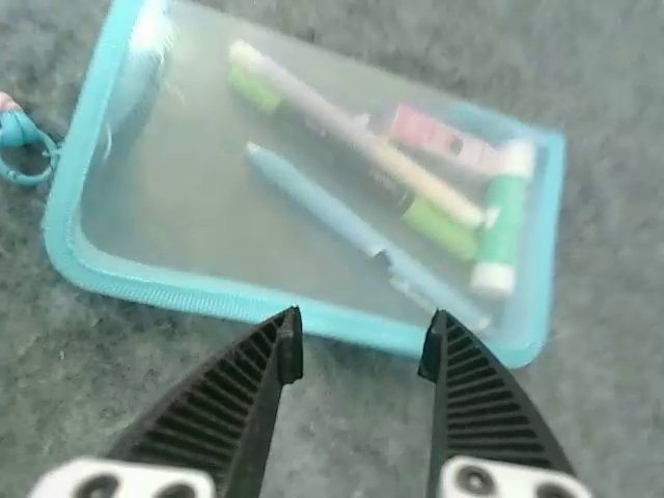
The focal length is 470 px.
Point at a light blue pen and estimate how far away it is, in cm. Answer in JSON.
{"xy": [411, 279], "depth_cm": 22.3}
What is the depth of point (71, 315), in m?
0.179
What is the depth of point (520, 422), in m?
0.093
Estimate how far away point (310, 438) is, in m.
0.195
